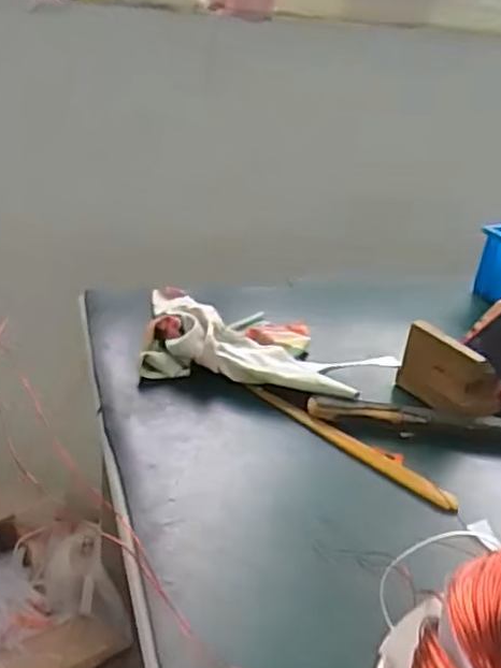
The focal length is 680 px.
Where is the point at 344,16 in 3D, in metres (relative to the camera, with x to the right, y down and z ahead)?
(0.147, -0.499, 1.107)

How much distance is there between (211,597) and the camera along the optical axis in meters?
0.408

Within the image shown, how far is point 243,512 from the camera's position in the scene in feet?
1.543

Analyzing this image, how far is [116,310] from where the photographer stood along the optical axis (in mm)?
731

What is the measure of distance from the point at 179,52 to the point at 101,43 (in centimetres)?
19.4

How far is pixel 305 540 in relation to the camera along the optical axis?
0.451 metres

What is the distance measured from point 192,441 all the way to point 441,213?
3.588 ft

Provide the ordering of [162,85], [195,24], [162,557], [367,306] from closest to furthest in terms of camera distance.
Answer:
[162,557]
[367,306]
[195,24]
[162,85]

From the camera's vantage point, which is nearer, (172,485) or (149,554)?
(149,554)

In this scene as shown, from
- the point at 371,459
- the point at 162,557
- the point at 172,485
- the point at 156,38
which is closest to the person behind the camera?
the point at 162,557

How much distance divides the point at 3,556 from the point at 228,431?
25.53 inches

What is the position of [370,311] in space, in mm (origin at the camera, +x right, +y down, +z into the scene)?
(146, -26, 843)

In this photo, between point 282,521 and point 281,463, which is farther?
point 281,463

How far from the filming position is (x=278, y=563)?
430 mm

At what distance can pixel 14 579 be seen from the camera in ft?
3.241

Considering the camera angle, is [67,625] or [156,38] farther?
[156,38]

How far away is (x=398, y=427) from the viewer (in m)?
0.584

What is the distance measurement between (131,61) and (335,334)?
29.62 inches

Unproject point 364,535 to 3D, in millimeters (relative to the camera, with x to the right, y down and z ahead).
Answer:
(78, 138, 462)

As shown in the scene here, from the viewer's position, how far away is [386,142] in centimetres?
139.8

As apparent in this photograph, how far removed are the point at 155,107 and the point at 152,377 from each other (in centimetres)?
94.2

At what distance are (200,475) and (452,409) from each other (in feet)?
0.785

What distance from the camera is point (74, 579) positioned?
932 mm
